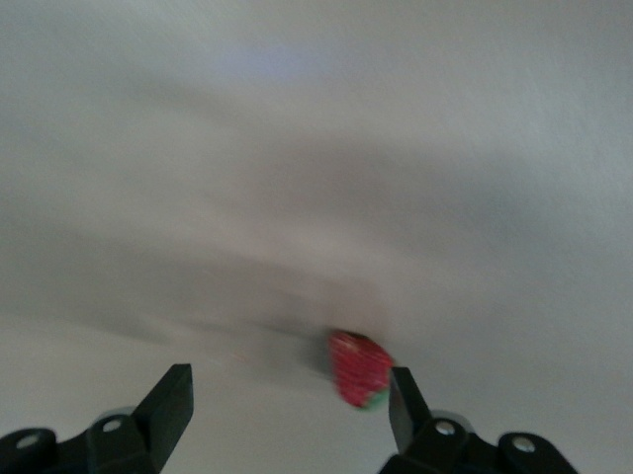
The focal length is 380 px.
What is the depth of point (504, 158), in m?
0.165
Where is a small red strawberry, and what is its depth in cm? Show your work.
Position in the image: (361, 364)
Edges: (352, 404), (363, 335)
Size in the image = √((363 − 352)² + (404 − 335)²) = 70 px
Real size ≈ 3.3 cm
Depth = focal length × real size ÷ size in the image = 380 × 3.3 ÷ 70 = 17.9 cm
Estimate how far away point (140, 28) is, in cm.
14.3
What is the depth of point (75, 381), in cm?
20.1
